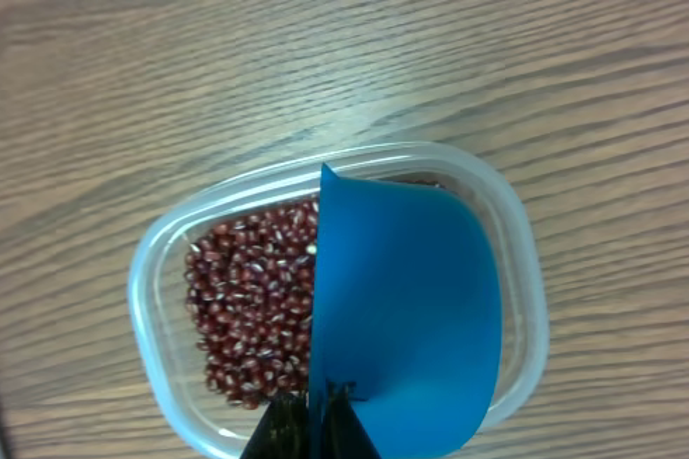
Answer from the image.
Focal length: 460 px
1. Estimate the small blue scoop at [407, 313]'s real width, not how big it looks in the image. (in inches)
1.8
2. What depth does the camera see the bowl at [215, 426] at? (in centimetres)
19.6
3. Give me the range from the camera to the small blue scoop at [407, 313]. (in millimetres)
102
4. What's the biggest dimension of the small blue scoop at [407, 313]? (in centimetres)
6.9
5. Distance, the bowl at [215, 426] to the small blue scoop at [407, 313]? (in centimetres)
13.0
